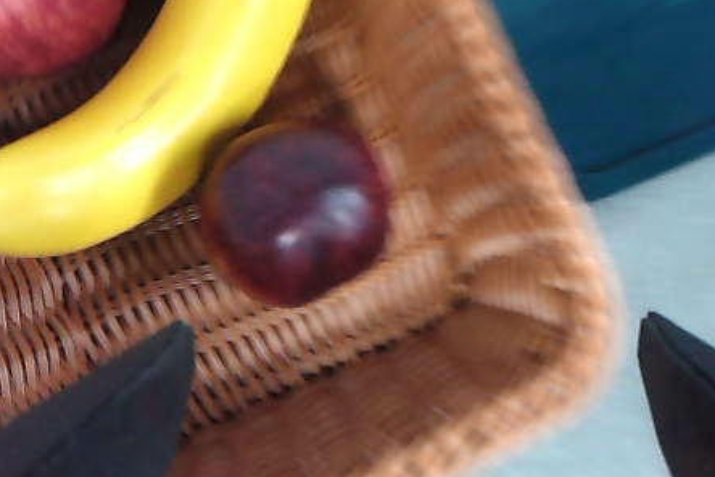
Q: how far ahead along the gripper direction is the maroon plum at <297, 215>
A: 9.0 centimeters
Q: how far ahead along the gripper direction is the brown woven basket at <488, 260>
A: 12.6 centimeters
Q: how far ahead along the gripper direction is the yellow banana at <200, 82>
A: 12.5 centimeters
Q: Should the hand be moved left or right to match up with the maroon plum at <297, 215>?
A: left
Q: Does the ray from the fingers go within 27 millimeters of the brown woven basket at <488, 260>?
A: no
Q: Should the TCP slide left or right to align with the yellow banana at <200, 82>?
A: left
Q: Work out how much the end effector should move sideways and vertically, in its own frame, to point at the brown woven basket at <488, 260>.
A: 2.4 centimeters right / 5.3 centimeters down
